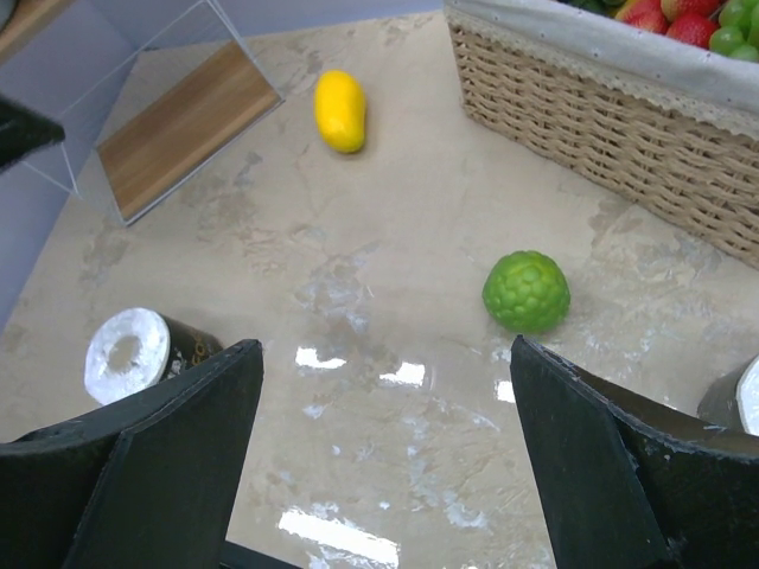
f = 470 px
[request] Is the breadth of the mango @ (x=338, y=97) smaller than 15 centimeters?
[reply] yes
[request] What distance is the mango @ (x=338, y=97) from the camera at? I need it in cm. Just the number.
[reply] 56.4
[request] How far back from the lens is the basket @ (x=691, y=171)? I need it in cm. Just the number.
[reply] 36.6
